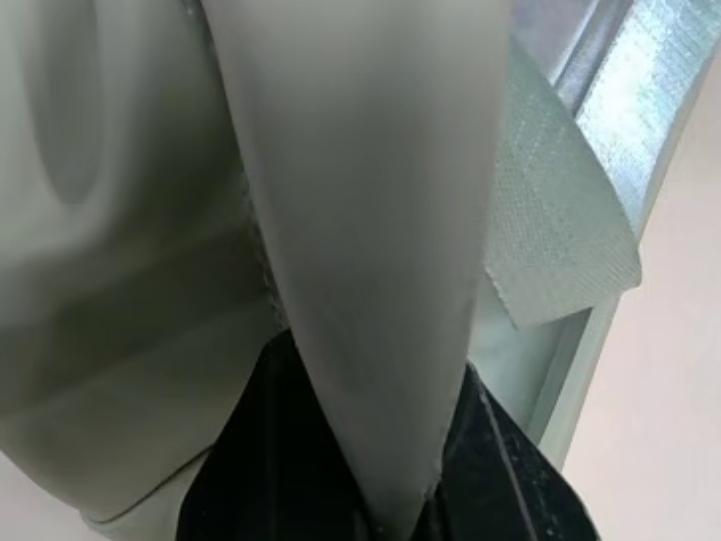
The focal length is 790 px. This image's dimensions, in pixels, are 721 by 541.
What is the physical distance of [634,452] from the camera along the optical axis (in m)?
0.192

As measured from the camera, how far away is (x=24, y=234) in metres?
0.077

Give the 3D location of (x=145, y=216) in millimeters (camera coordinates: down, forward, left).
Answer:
(-5, 76, 21)

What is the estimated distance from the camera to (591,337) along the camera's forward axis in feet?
0.677

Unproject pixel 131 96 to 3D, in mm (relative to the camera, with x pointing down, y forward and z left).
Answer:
(-16, 69, 20)

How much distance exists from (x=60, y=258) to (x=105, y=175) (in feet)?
0.036

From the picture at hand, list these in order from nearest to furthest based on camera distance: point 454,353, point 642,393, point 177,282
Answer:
point 454,353 → point 177,282 → point 642,393

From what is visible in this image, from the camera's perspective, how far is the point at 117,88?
6.9 cm

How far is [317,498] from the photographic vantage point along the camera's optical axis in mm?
61

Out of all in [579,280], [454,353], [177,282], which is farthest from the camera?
[579,280]

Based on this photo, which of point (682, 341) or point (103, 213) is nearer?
point (103, 213)

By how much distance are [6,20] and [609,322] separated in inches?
6.75

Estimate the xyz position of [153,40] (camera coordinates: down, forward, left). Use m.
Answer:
(-0.020, 0.066, 0.018)

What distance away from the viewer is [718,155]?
23.1 cm

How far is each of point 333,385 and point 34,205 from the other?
0.038 m

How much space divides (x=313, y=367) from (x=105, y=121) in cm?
3.1

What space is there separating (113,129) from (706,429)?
16.9cm

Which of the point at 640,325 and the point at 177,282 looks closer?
the point at 177,282

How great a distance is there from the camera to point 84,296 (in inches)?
3.20

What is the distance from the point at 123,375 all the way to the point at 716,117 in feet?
0.668

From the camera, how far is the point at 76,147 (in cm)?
7.6

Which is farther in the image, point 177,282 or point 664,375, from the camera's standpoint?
point 664,375

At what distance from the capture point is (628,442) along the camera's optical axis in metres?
0.194
